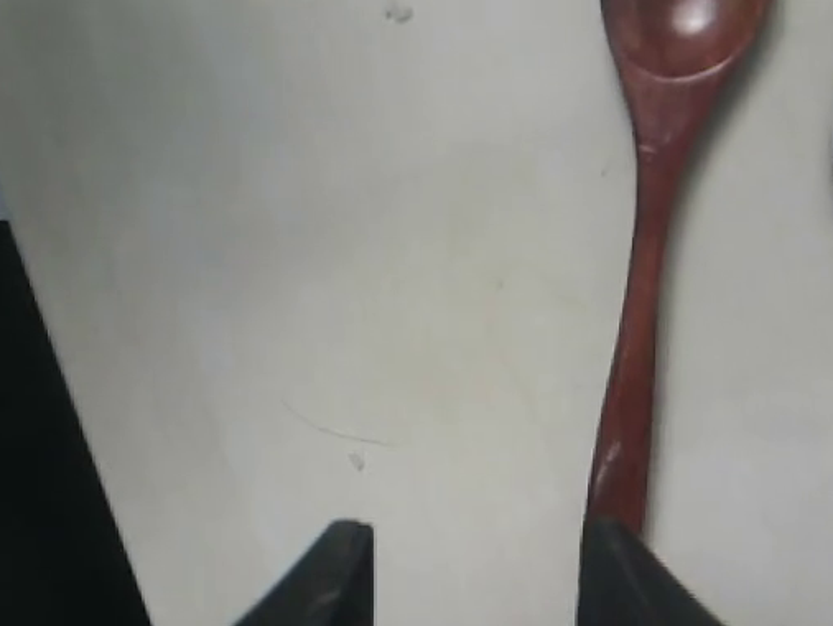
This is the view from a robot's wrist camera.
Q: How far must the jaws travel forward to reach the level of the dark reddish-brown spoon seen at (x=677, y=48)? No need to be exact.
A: 4 inches
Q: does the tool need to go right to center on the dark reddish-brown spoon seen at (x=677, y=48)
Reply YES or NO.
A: YES
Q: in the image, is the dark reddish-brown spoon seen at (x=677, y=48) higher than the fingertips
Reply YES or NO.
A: YES
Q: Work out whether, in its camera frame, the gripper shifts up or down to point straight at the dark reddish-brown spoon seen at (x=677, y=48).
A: up
